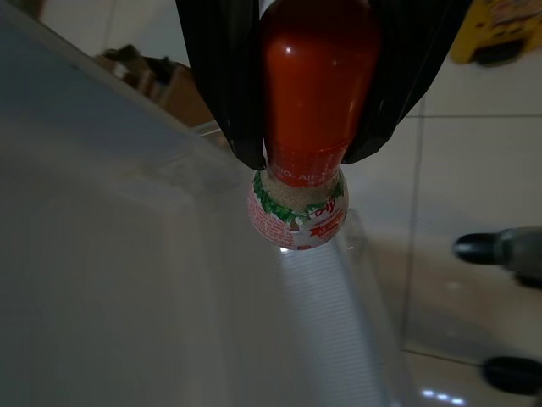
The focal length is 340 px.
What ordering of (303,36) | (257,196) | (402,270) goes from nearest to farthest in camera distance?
(303,36)
(257,196)
(402,270)

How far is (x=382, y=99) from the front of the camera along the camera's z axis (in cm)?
7.0

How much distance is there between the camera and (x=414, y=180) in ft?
2.65

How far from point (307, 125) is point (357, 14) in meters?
0.02

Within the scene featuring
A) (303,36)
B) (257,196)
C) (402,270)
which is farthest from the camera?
(402,270)

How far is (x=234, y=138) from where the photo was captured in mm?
79

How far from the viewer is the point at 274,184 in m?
0.10

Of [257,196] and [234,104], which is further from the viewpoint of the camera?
[257,196]

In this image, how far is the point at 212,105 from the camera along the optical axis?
0.07m

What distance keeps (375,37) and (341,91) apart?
0.01m

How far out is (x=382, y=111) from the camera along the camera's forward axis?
0.07 metres

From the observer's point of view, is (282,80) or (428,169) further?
(428,169)

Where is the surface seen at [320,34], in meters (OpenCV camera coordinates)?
(0.009, -0.032, 0.061)

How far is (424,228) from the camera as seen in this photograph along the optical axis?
2.584 feet

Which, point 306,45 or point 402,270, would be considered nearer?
point 306,45

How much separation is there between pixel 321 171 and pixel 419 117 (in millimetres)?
846

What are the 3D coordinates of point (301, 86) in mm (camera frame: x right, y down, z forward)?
(6, -24, 65)

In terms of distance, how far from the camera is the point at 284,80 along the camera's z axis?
66 mm

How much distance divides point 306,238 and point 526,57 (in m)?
0.92

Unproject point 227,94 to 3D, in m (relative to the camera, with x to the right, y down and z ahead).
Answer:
(-0.009, -0.023, 0.069)

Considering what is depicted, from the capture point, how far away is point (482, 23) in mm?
700

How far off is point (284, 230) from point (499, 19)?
2.702 feet

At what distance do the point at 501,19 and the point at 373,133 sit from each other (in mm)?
832
